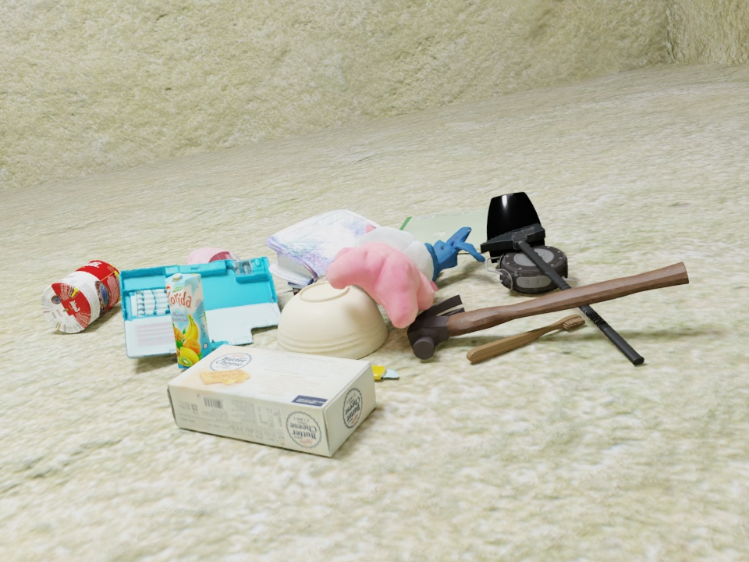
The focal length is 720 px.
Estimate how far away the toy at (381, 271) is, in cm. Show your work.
Opposite edges: (341, 249), (429, 307)
True size ≈ 13.9 cm
Size in the image = √((429 − 341)² + (307 − 249)²) = 105 px
Depth = focal length × true size / size in the image = 720 × 13.9 / 105 = 95.3 cm
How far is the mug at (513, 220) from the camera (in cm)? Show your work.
Opposite edges: (495, 197), (495, 262)
True size ≈ 10.2 cm
Size in the image = 262 − 197 = 65 px
Depth = focal length × true size / size in the image = 720 × 10.2 / 65 = 113.0 cm
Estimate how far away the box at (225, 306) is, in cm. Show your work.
Opposite edges: (122, 314), (277, 297)
True size ≈ 23.0 cm
Size in the image = √((277 − 122)² + (314 − 297)²) = 156 px
Depth = focal length × true size / size in the image = 720 × 23.0 / 156 = 106.2 cm
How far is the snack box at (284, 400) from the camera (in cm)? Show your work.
Opposite edges: (168, 386), (373, 410)
True size ≈ 22.6 cm
Size in the image = √((373 − 168)² + (410 − 386)²) = 206 px
Depth = focal length × true size / size in the image = 720 × 22.6 / 206 = 79.0 cm
